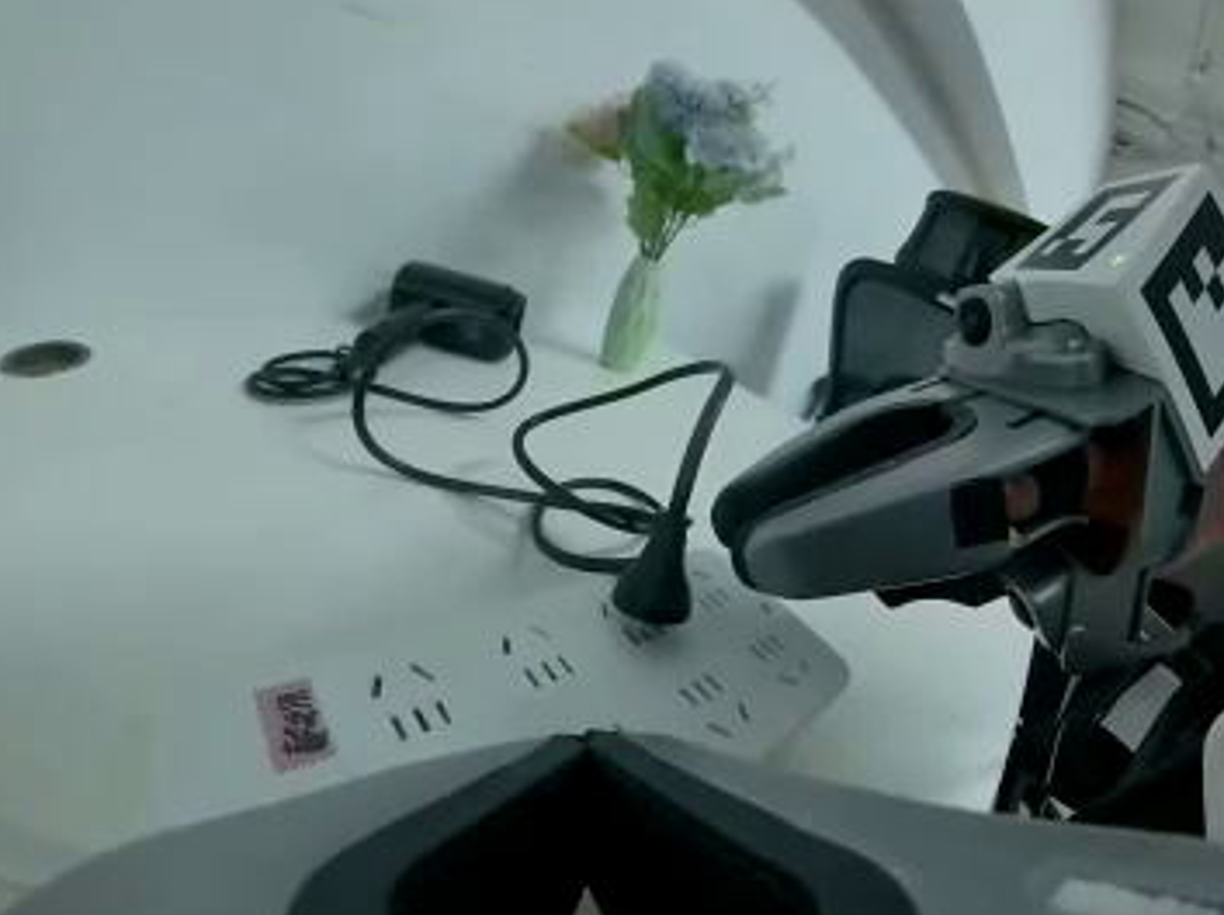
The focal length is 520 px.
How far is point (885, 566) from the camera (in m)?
0.138
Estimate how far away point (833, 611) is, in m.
0.288
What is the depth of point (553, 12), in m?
0.457
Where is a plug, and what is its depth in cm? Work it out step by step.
Position in the image: (653, 584)
Edges: (651, 525), (651, 622)
Apparent span = 622 - 525 = 97 px
Physical span ≈ 3.3 cm
Distance = focal length · physical span / apparent span = 520 · 3.3 / 97 = 17.7 cm
